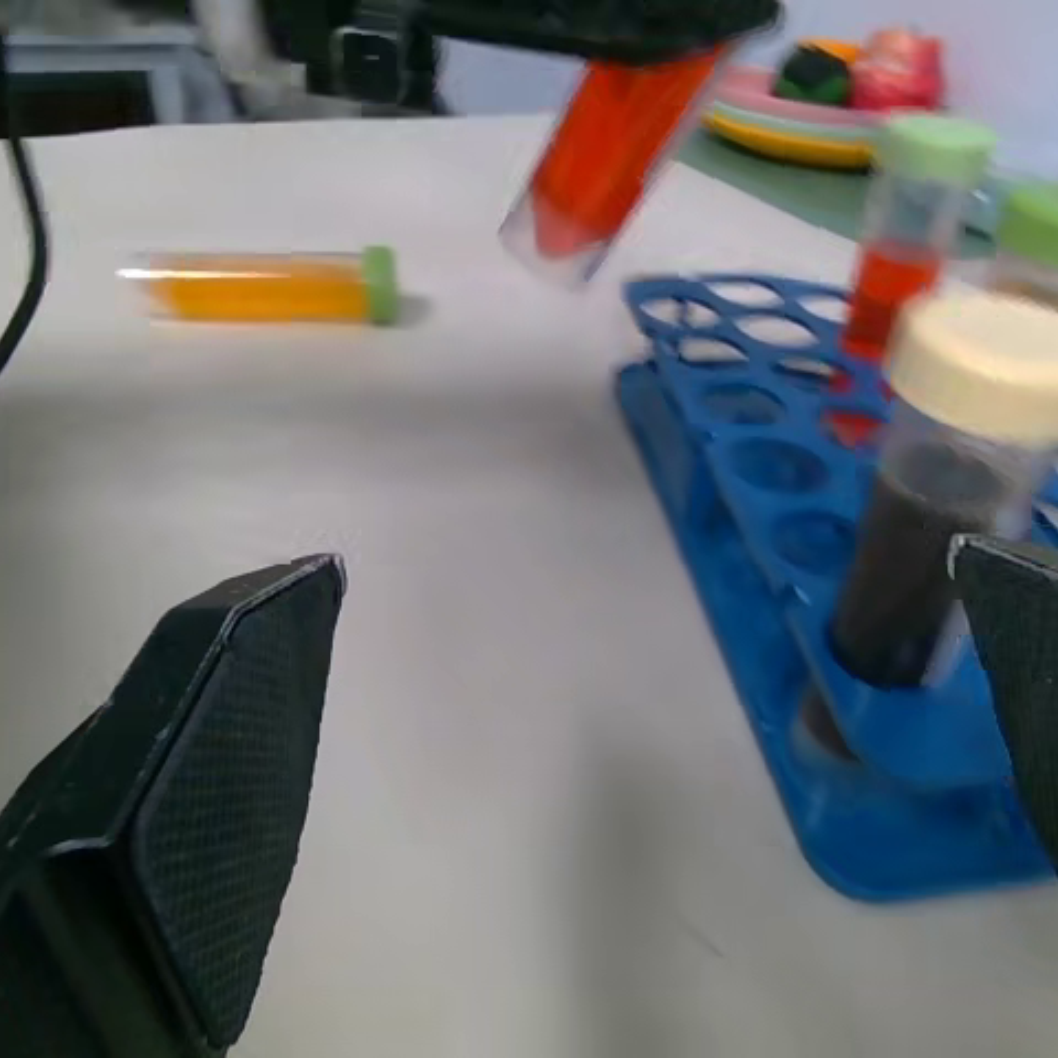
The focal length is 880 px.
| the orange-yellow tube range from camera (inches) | 15.3 |
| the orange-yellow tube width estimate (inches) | 1.2 |
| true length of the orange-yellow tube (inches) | 4.4 |
